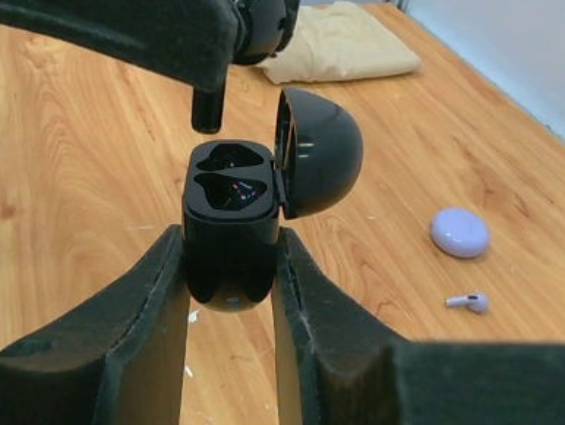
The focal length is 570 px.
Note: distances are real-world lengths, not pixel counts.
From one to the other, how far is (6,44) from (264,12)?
62.6cm

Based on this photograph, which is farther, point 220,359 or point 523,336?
point 523,336

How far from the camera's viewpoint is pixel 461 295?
1.527 ft

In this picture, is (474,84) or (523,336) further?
(474,84)

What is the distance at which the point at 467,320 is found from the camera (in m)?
0.447

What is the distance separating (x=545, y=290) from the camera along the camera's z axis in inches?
19.10

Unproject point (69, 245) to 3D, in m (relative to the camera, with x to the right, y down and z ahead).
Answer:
(-0.162, 0.025, 0.429)

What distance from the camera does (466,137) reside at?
64.0 centimetres

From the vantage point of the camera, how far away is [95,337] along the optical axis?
79 millimetres

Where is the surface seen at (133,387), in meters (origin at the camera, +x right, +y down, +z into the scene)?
(-0.019, 0.023, 0.075)

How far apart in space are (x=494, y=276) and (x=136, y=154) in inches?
12.98

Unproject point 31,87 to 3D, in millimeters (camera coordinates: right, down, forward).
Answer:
(-259, -129, 566)

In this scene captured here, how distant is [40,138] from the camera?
1.678 feet

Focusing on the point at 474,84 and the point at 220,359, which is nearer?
the point at 220,359

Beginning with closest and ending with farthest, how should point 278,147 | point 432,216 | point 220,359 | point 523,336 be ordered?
1. point 278,147
2. point 220,359
3. point 523,336
4. point 432,216

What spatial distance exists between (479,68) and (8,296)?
0.676m

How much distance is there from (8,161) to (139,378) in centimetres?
46.3

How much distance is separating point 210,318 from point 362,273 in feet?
0.429

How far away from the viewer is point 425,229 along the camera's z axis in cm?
51.4

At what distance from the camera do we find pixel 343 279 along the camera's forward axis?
45.4cm

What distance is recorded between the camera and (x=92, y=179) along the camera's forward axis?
48.5cm

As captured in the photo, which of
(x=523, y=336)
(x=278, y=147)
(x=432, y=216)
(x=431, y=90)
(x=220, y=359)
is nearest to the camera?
(x=278, y=147)
